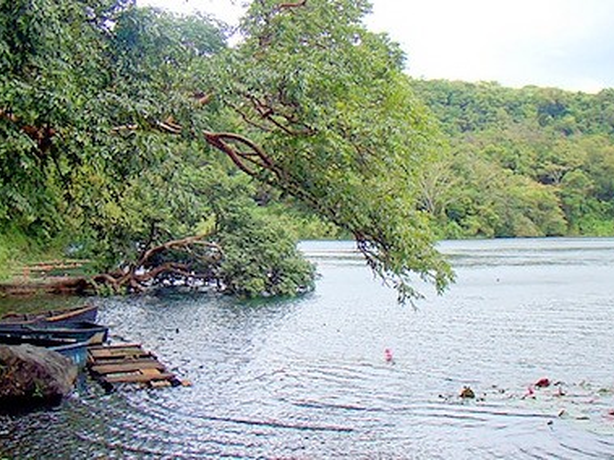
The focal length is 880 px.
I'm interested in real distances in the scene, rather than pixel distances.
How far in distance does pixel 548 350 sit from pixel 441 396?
20.2 feet

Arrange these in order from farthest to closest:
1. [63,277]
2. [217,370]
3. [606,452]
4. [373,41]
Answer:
[63,277]
[217,370]
[373,41]
[606,452]

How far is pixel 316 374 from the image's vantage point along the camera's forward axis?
17157mm

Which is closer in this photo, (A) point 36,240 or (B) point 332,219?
(B) point 332,219

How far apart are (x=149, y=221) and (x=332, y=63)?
19068 mm

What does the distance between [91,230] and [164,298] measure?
619 cm

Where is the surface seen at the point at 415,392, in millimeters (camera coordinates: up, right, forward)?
(-2846, 1898, 15392)

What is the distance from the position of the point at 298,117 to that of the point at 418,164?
2.46m

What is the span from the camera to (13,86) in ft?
26.8

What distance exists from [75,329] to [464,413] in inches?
302

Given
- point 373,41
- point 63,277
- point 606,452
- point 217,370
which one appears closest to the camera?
point 606,452

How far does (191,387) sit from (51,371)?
275 centimetres

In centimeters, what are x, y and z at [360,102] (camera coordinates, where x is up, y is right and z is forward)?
(195, 82, 1351)

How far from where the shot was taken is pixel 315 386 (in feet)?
52.4

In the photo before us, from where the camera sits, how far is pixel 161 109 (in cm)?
1042

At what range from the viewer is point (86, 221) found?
17.0m

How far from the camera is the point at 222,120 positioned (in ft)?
46.7

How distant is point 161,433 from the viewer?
12.0 metres

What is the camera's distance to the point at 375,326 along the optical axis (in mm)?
24989

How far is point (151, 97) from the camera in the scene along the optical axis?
10.1 m

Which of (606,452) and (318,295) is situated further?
(318,295)

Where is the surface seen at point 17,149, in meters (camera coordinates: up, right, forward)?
(0.80, -2.89, 8.88)

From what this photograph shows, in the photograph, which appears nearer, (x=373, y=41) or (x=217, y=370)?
(x=373, y=41)
